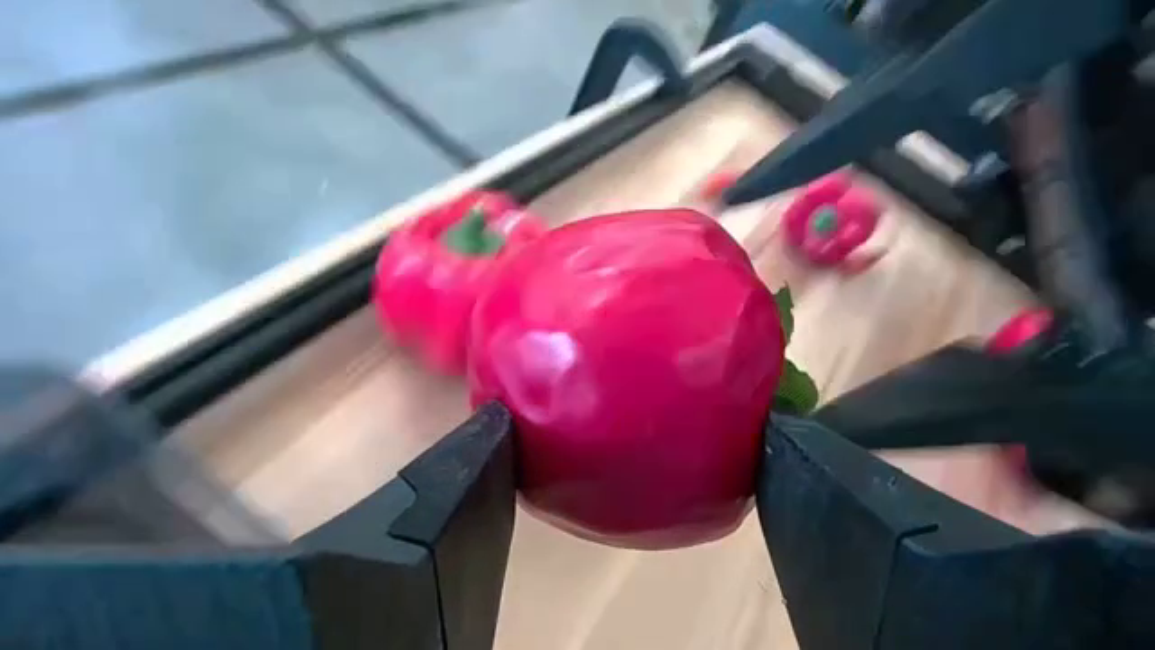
**Question:** How wide is the round red fruit where the fingers would close on it? Round it.
**Answer:** Close to 5 cm.

